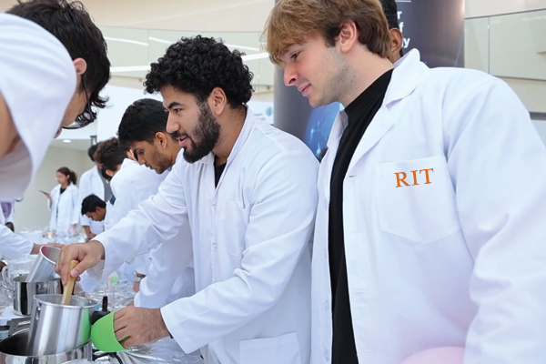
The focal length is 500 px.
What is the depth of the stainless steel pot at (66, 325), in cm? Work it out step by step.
Edge pixels: (29, 326), (90, 326)
True span: about 12.4 cm
Span in the image = 90 - 29 = 61 px
Distance = focal length * true span / span in the image = 500 * 12.4 / 61 = 101.6 cm
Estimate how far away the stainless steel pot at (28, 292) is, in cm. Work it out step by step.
Edge pixels: (1, 285), (61, 285)
True span: about 18.8 cm
Span in the image = 61 - 1 = 60 px
Distance = focal length * true span / span in the image = 500 * 18.8 / 60 = 156.7 cm
